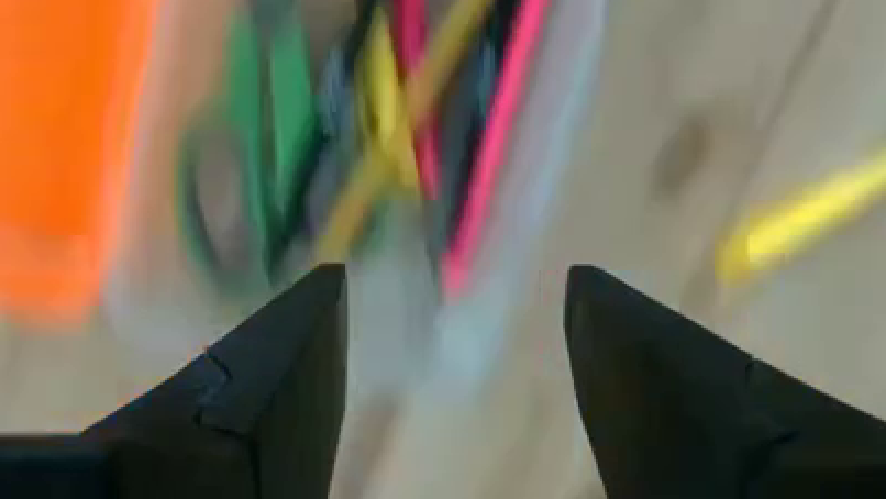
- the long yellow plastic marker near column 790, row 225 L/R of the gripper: right
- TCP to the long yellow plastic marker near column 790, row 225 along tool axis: 15.8 centimetres
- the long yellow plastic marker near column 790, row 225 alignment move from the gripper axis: right 14.1 centimetres / down 5.5 centimetres
